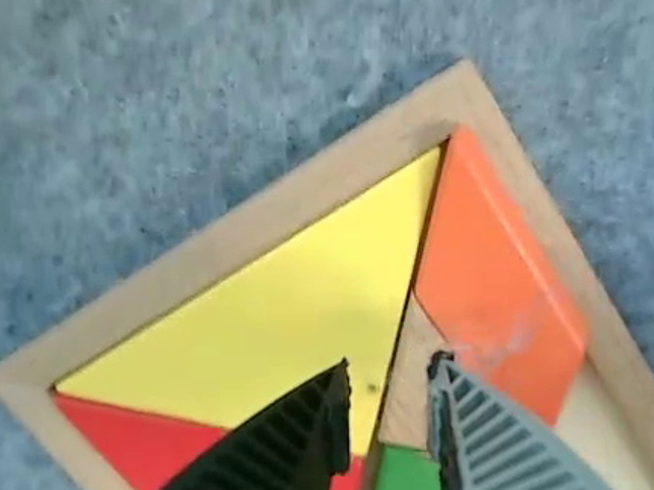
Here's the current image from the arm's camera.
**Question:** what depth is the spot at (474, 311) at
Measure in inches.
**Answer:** Around 5.2 in.

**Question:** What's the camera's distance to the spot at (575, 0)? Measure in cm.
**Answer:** Around 12.3 cm.

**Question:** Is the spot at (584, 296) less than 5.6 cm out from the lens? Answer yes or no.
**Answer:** No.

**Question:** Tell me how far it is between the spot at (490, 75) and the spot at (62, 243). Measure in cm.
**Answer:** Around 9.3 cm.

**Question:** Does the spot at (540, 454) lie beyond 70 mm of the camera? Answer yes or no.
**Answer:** Yes.

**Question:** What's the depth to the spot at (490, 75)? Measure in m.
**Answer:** Around 0.128 m.

